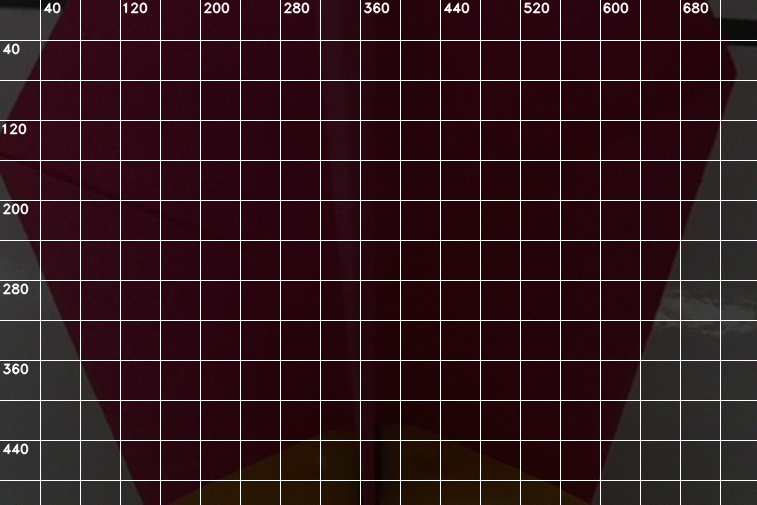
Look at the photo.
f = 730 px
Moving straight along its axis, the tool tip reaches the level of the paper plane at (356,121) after 31 mm.
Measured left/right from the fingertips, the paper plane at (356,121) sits 2 mm left.
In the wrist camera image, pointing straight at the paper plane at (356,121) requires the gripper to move up.
